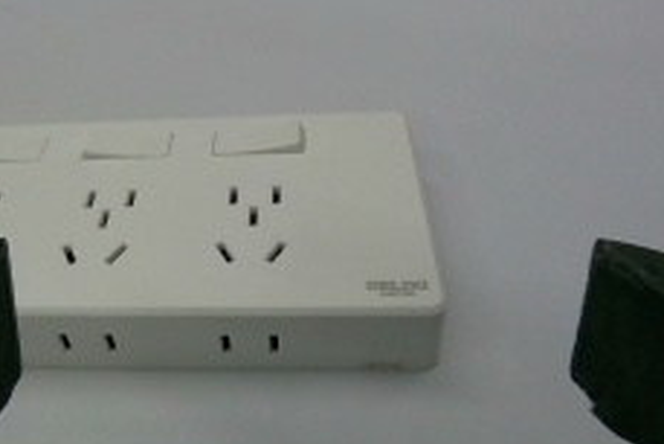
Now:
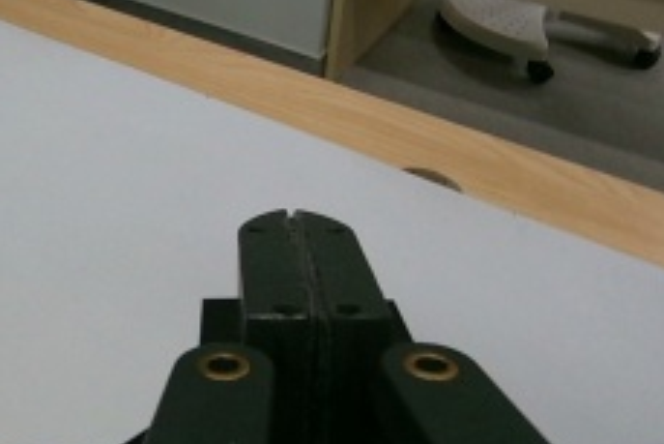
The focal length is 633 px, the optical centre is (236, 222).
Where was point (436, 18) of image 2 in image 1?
out of view
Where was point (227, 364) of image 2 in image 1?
on the gripper
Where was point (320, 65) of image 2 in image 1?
out of view
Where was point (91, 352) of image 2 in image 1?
[118, 58]
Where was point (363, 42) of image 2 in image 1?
out of view
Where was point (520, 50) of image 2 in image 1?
out of view
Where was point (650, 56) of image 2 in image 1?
out of view
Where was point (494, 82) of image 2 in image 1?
out of view
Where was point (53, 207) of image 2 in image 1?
out of view
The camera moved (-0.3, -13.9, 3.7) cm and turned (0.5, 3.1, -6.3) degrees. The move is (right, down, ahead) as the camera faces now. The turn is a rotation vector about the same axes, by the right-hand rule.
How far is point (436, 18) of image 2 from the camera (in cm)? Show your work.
Match in image 1: out of view, so can't triangulate
Estimated depth ≈ 186.5 cm
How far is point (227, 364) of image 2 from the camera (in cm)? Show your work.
Match in image 1: it moves with the camera, so can't triangulate
Estimated depth ≈ 7.4 cm
